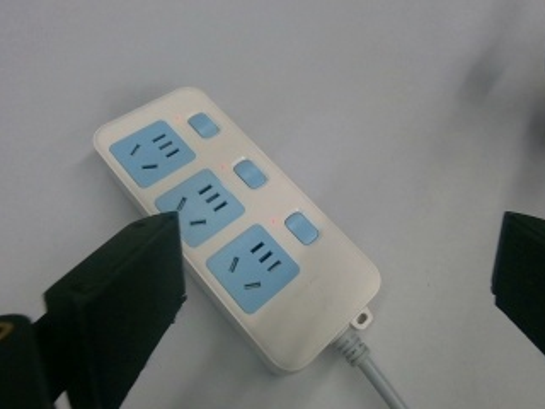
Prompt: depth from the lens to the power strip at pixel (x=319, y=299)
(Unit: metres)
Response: It's about 0.176 metres away.

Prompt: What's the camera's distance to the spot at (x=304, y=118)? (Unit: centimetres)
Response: Looks like 26.7 centimetres.

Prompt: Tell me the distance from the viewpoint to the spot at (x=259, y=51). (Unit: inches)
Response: Close to 11.6 inches.

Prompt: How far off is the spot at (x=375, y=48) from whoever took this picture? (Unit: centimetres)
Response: The camera is 31.1 centimetres from the spot at (x=375, y=48).

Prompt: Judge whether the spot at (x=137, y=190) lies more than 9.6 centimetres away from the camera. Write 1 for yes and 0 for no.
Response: 1

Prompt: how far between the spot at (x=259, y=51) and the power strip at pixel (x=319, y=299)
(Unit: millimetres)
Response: Just about 206 millimetres.

